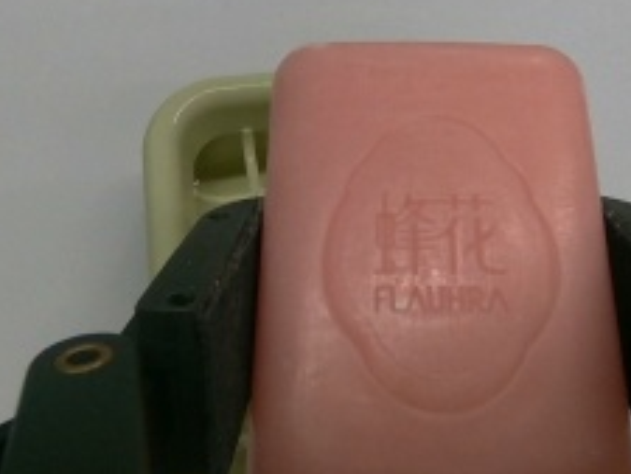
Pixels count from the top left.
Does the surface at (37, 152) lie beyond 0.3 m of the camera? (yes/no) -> No
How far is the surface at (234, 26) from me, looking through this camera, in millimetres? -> Approx. 199 mm
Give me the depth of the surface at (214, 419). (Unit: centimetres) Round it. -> Approx. 7 cm
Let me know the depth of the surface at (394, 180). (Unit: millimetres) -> Approx. 84 mm
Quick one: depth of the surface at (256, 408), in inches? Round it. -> Approx. 3 in
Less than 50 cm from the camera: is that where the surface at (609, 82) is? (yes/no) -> Yes
